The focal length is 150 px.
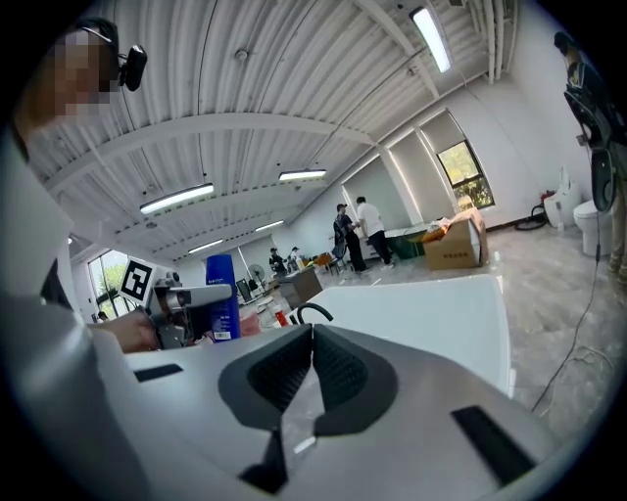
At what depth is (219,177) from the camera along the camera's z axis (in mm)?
2285

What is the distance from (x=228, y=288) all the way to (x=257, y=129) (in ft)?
8.044

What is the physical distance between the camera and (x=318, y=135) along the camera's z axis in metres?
2.382

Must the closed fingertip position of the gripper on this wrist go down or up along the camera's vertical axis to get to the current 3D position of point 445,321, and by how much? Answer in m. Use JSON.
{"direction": "down", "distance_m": 0.408}

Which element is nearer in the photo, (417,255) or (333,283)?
(417,255)

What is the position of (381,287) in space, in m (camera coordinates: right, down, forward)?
(0.522, 0.296, 1.117)

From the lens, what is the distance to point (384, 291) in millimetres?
1091

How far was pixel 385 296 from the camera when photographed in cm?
108.7

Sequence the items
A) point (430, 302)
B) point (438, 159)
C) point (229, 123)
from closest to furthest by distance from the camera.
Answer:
point (430, 302), point (229, 123), point (438, 159)

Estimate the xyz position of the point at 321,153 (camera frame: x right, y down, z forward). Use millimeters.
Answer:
(115, -2229, 3013)

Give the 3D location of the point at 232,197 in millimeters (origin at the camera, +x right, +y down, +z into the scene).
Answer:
(-1916, -1220, 2995)

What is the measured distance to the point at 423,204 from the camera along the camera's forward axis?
9.782 ft

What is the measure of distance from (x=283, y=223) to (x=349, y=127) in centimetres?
400.3

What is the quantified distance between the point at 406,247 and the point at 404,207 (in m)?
1.123

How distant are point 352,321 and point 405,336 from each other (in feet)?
1.840

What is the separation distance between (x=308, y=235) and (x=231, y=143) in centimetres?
398.1

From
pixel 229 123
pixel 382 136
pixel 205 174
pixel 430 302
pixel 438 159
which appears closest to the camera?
pixel 430 302

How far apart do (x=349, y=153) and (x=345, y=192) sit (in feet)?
4.246

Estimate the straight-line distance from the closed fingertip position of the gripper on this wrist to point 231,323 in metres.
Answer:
0.200

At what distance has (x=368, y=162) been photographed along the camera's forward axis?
11.674 ft

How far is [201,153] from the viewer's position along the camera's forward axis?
5.153 ft

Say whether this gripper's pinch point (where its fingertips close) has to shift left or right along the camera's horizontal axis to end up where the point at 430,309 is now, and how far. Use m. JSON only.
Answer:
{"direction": "right", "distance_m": 0.768}

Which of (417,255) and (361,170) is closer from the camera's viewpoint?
(417,255)

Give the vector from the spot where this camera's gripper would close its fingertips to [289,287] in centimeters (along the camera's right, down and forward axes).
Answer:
(-49.2, 61.8, 252.3)

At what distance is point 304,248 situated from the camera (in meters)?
5.596

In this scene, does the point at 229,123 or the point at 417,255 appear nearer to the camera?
the point at 229,123

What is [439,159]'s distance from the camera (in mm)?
2363
